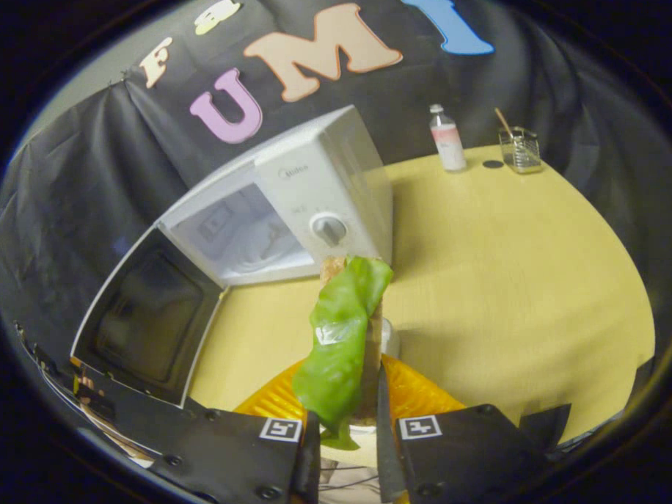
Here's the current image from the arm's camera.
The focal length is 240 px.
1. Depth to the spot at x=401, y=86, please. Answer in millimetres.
About 445 millimetres.
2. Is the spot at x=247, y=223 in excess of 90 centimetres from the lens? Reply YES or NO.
NO.
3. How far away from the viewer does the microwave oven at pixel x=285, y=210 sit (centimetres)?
About 27.4 centimetres.
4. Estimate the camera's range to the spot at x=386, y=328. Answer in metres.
That's 0.219 metres.
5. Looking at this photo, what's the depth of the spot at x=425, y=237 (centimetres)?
Close to 36.7 centimetres.
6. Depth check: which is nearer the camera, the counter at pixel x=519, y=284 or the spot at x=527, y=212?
Going with the counter at pixel x=519, y=284.
